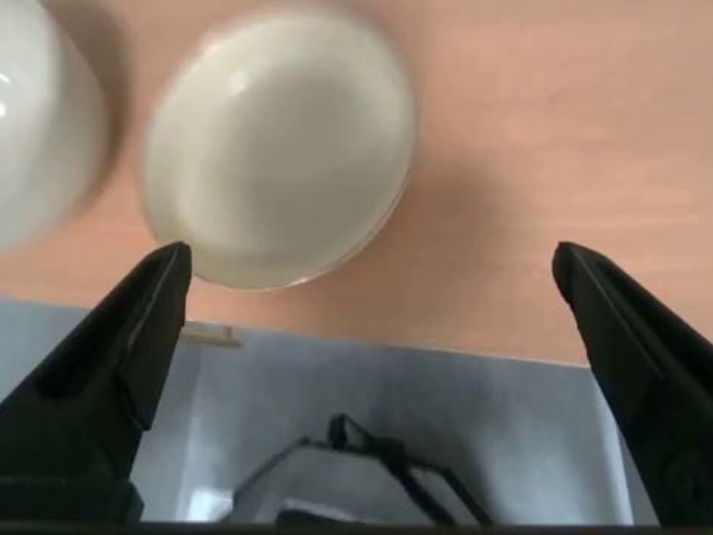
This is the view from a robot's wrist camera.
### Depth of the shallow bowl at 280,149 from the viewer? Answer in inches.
10.8

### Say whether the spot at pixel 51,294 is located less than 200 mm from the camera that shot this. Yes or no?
No

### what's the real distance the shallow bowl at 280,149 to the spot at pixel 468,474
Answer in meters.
0.808

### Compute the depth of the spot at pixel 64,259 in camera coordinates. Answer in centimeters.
29.3

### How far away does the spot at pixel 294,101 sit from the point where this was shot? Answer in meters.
0.280

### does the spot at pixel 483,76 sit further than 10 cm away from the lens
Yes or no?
Yes

